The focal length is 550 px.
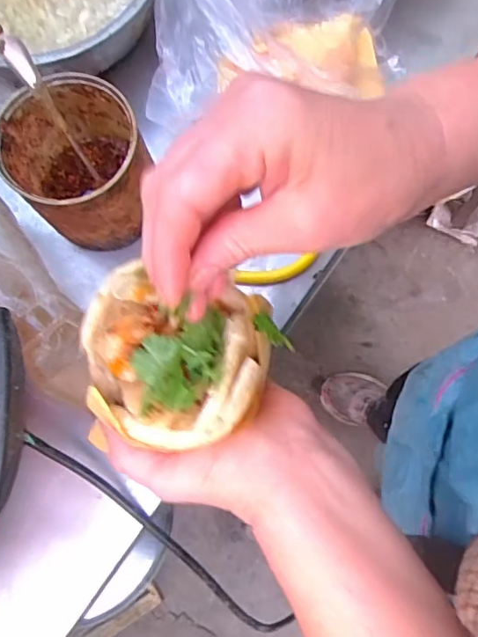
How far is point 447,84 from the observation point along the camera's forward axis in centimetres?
22.5

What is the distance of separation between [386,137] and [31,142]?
322 mm

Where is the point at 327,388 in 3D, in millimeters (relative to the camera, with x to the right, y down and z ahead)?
(188, 149, 1167)

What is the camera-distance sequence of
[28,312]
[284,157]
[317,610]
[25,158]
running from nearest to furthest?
[284,157], [317,610], [28,312], [25,158]

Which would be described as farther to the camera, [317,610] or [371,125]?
[317,610]

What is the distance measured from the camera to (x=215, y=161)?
0.610 ft

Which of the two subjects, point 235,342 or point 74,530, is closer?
point 235,342

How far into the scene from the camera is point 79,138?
1.525ft

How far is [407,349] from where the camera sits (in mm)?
1188

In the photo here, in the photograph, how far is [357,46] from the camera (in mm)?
428

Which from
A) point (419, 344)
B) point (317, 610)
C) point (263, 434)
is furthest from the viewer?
point (419, 344)

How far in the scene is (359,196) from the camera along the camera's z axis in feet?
0.654

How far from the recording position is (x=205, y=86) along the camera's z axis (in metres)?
0.441

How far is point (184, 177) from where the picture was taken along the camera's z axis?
18.8 cm

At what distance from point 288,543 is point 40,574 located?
251 millimetres

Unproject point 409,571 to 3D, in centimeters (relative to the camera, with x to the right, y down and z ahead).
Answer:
(7.7, 11.3, 24.4)

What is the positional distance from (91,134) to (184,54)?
0.339 ft

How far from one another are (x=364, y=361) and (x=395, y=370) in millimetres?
72

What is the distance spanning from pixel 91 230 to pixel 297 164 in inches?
10.48

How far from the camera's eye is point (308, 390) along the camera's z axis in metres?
1.176

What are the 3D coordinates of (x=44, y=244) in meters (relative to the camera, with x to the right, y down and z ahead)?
(-0.166, -0.064, 0.477)

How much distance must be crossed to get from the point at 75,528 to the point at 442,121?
371mm

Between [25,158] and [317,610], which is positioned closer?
[317,610]
